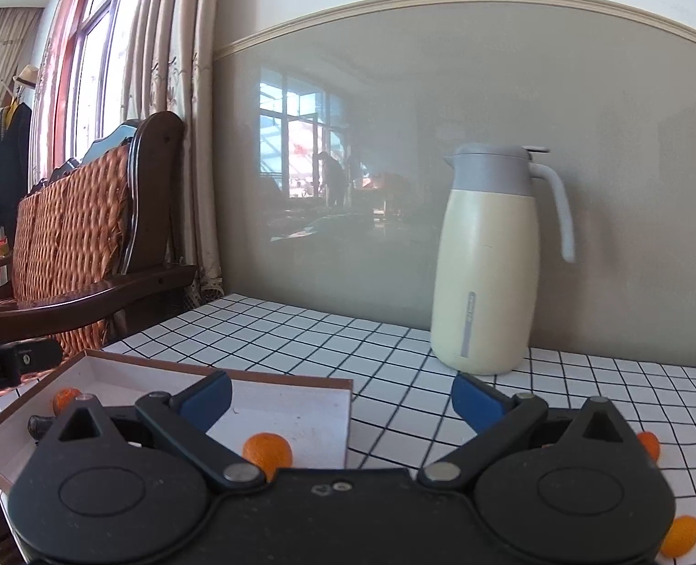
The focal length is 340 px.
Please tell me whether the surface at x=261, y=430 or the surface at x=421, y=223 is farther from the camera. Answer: surface at x=421, y=223
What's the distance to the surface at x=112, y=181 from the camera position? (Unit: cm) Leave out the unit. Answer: 59.5
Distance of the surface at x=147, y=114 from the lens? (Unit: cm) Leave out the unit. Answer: 65.6
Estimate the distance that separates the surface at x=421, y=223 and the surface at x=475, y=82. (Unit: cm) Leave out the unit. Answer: 24.7
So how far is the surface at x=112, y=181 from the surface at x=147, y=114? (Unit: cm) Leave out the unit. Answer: 20.0
